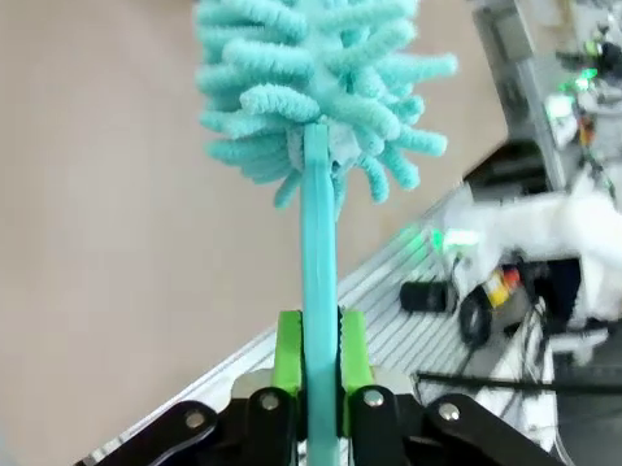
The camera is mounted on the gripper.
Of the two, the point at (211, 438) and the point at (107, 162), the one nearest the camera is the point at (211, 438).
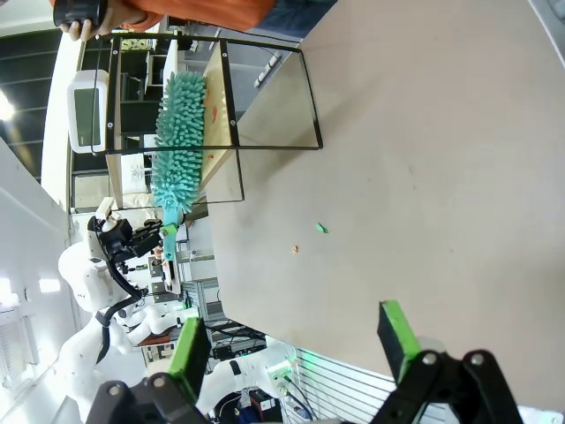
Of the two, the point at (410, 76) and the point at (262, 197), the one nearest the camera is the point at (410, 76).
